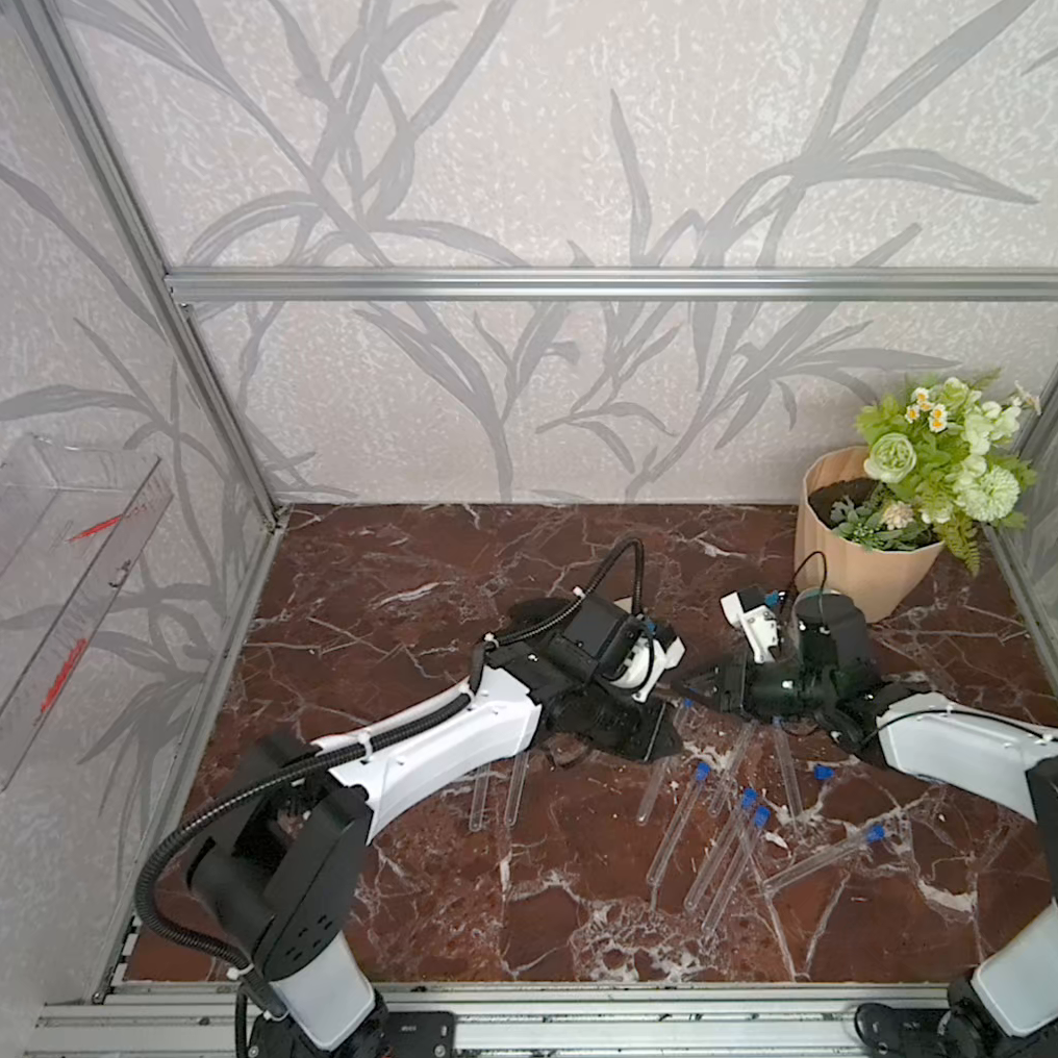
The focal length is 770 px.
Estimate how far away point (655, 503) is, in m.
1.257
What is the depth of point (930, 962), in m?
0.809
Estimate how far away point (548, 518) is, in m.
1.225
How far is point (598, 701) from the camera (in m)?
0.721
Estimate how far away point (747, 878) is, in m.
0.861
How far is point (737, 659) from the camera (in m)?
0.794
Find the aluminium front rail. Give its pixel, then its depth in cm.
(723, 1050), 76.6 cm
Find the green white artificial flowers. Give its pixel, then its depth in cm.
(929, 487), 88.2 cm
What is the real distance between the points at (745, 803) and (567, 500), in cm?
57.1
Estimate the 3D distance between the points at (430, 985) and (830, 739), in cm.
49.3
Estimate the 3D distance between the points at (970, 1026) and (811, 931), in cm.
18.9
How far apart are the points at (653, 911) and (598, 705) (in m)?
0.281
